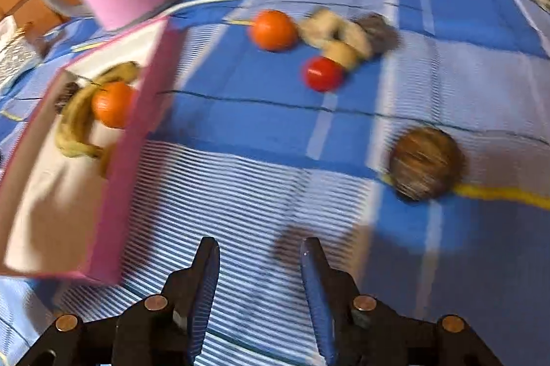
If a push sent the red cherry tomato at (324, 75) sliding toward the dark round fruit at (425, 160), which direction would it head from the camera's viewpoint, right or left?

right

If the photo is rotated 180 degrees, on which side of the dark round fruit at (425, 160) does the red cherry tomato at (324, 75) appear, left or right?

right

